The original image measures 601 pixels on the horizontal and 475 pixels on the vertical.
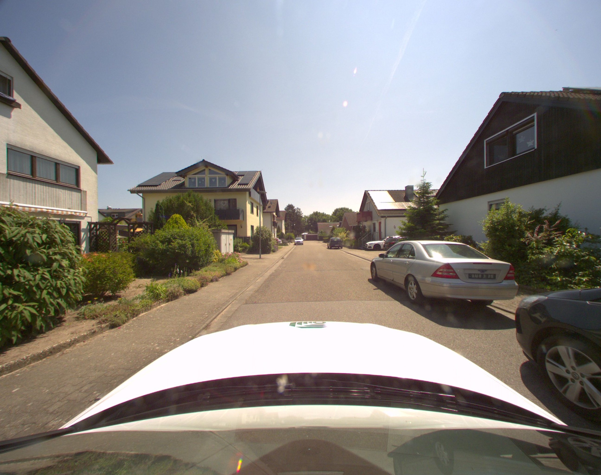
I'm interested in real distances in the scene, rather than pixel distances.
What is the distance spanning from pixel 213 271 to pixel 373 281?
6041mm

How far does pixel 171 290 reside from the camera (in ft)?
18.1

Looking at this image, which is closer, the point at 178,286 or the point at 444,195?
the point at 178,286

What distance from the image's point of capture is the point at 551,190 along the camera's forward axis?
784 cm

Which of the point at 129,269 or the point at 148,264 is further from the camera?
the point at 148,264

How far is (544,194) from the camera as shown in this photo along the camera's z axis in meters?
8.09

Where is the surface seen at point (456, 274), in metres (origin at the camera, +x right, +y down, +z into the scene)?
(2.85, 0.72, 4.21)

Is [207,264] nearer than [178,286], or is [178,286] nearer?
[178,286]

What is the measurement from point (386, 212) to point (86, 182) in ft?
79.0

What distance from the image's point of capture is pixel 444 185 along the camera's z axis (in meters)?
13.3

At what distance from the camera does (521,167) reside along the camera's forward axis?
8.79m

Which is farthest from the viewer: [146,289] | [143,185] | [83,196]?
[143,185]

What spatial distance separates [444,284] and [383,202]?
23.8m

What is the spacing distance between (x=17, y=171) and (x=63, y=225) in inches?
376

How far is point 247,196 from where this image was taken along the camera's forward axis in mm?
24523

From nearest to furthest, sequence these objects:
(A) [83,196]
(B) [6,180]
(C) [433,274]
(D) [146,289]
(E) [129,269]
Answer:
(C) [433,274] < (E) [129,269] < (D) [146,289] < (B) [6,180] < (A) [83,196]

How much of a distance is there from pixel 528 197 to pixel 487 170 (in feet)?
7.63

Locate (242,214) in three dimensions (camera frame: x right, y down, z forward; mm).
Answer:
(-6699, -2262, 24057)

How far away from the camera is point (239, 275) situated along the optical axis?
9.19 meters

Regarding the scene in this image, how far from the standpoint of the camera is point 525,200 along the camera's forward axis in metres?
8.80

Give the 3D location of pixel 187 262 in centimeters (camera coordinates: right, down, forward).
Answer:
(-450, 101, 863)

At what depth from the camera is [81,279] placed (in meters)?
3.83

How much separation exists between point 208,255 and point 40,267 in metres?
6.30
